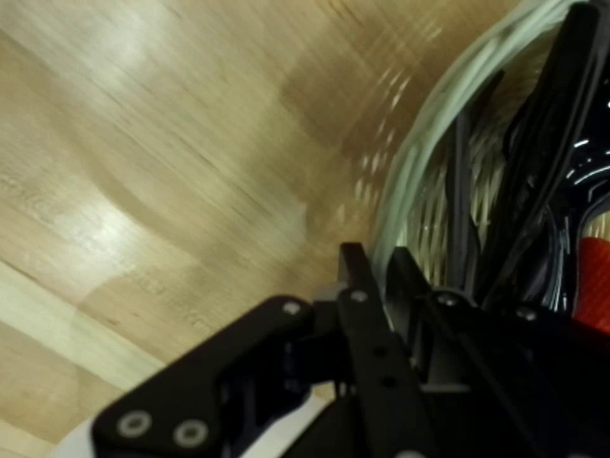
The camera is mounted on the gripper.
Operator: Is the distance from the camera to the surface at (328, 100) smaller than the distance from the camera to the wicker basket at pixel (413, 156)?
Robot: no
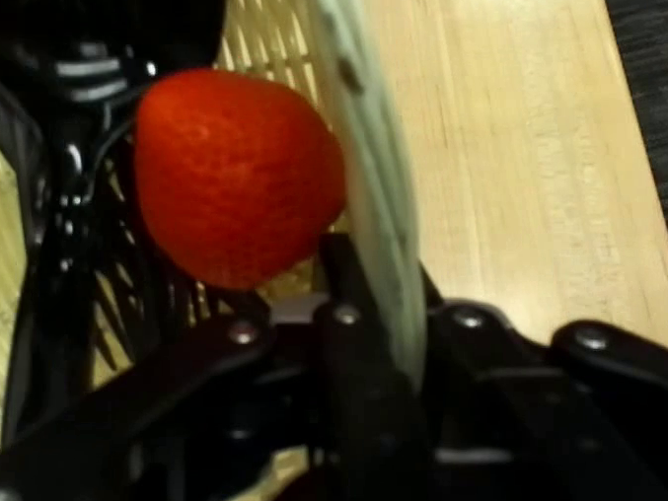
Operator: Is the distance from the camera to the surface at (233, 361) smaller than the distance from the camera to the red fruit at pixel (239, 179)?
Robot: yes
